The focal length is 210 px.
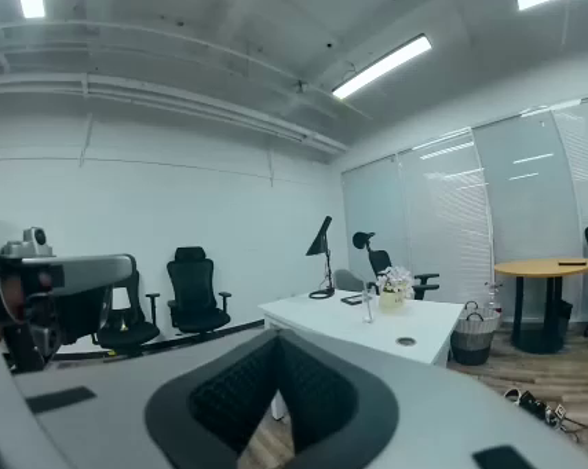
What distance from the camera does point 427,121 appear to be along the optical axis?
95.24 inches

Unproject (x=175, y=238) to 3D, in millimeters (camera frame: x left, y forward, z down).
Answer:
(1342, 2159, 49)

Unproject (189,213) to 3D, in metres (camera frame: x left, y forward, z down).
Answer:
(1.233, 2.281, -0.244)

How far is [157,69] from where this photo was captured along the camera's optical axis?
1.929m

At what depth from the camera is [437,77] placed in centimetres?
217.9

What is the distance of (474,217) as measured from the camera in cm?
208.0

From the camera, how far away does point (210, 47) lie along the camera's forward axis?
198.7 centimetres

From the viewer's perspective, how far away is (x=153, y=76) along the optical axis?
1.935m

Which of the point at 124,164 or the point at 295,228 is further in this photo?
the point at 295,228

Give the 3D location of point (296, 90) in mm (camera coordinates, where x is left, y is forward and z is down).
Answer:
(-44, 2086, -1644)

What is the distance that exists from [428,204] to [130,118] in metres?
3.963

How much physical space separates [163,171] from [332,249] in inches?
108.33

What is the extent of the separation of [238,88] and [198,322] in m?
3.084

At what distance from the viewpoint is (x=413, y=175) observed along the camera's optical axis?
2665 mm

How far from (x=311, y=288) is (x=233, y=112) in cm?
274.3

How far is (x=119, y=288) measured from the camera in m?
1.429

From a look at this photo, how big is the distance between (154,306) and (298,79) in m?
2.753

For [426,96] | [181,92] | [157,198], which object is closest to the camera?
[181,92]

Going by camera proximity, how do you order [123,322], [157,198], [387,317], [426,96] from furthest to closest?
[426,96] → [157,198] → [123,322] → [387,317]

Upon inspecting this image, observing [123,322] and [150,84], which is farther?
[150,84]

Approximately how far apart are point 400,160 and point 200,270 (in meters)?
3.070

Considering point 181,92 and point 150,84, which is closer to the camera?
point 150,84

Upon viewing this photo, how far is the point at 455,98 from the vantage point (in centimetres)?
207.1
